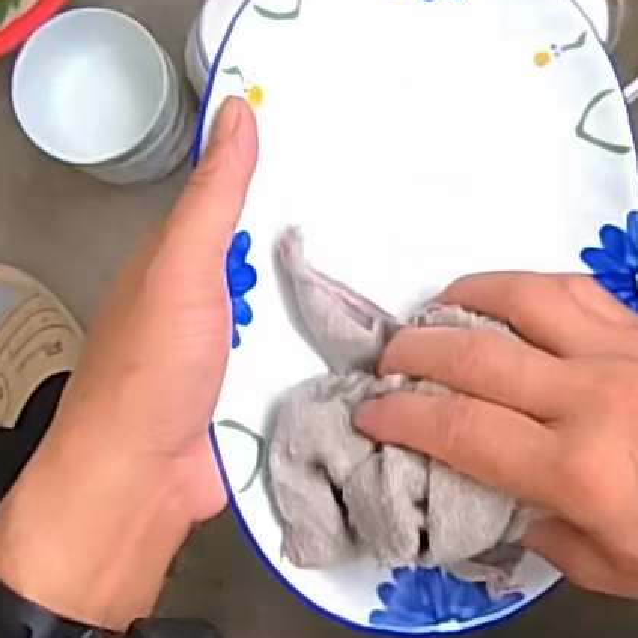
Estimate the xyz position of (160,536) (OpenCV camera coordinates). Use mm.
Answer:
(-53, 73, 323)

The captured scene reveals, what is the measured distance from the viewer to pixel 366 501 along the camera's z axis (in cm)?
33.3

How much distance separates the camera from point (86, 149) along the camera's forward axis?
0.73m

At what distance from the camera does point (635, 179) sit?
1.246 feet

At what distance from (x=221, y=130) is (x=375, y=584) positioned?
0.595 feet

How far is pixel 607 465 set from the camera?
0.966 ft

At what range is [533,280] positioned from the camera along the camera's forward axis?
0.34 meters

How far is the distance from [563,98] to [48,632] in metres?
0.28

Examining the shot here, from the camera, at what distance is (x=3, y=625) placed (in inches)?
11.48

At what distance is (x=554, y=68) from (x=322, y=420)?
0.570 ft

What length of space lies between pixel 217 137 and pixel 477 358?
0.12 m

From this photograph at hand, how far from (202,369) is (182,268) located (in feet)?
0.11

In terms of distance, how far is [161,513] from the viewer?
32.1 cm

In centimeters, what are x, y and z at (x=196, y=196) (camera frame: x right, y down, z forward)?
(-4.0, -4.0, 31.3)

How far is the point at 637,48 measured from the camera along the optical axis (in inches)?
29.28

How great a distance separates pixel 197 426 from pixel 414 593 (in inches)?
4.57

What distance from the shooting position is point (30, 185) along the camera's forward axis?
2.699ft

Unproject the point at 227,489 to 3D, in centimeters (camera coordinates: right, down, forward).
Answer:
(-3.2, 6.1, 34.1)
